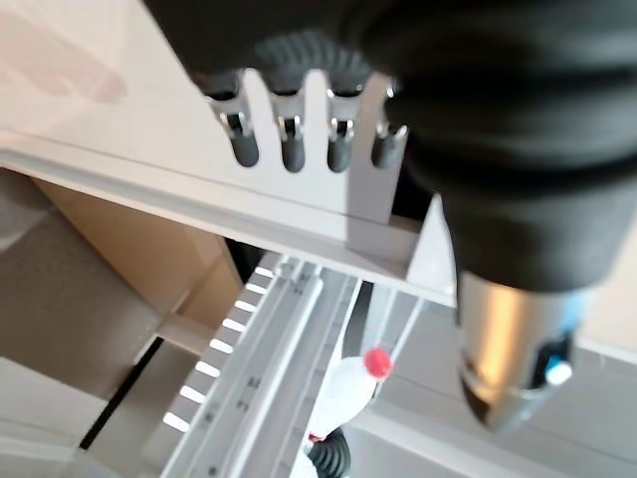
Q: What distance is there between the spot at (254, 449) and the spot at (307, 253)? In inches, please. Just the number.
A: 8.1
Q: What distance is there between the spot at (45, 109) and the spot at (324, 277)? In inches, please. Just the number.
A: 16.9
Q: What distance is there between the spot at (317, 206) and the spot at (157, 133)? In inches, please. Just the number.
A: 7.9
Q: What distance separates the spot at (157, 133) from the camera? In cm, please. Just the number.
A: 35.4
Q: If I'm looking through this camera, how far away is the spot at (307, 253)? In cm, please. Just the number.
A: 36.3
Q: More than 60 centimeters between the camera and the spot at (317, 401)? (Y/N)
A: N
